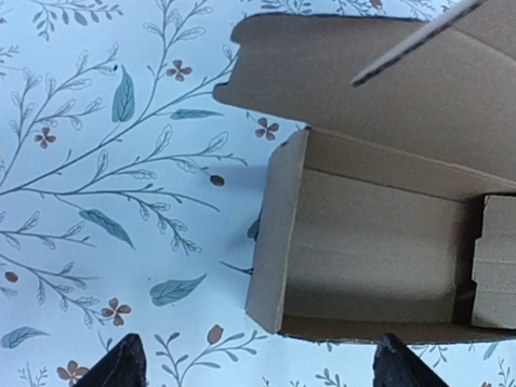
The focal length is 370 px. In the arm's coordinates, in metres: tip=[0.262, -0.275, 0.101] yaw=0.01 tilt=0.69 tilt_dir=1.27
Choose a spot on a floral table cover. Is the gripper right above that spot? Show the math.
Floral table cover: at (91, 188)
Where the gripper would land: (214, 303)
Gap right in the image: about -0.069 m
Gap up in the image: about 0.060 m
Image right, in the arm's axes = (cos(yaw), sin(yaw)) = (cos(0.01), sin(0.01)) = (1.000, 0.010)
Image up, in the arm's axes = (-sin(yaw), cos(yaw)) = (-0.010, 1.000)
Move = gap right * image right + gap up * image up = -0.069 * (1.000, 0.010) + 0.060 * (-0.010, 1.000) = (-0.070, 0.059) m
Target = tip + move = (0.262, -0.275) + (-0.070, 0.059) = (0.192, -0.216) m
Length of the move = sqrt((-0.070)^2 + 0.059^2) = 0.092 m
Lined up (within 0.02 m)? 0.092 >= 0.02, so no
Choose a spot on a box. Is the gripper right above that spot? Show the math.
Box: at (406, 215)
Where the gripper would land: (214, 303)
Gap right in the image: about 0.122 m
Gap up in the image: about 0.050 m
Image right, in the arm's axes = (cos(yaw), sin(yaw)) = (cos(0.01), sin(0.01)) = (1.000, 0.010)
Image up, in the arm's axes = (-sin(yaw), cos(yaw)) = (-0.010, 1.000)
Move = gap right * image right + gap up * image up = 0.122 * (1.000, 0.010) + 0.050 * (-0.010, 1.000) = (0.121, 0.051) m
Target = tip + move = (0.262, -0.275) + (0.121, 0.051) = (0.383, -0.224) m
Length of the move = sqrt(0.121^2 + 0.051^2) = 0.131 m
Lined up (within 0.02 m)? 0.131 >= 0.02, so no
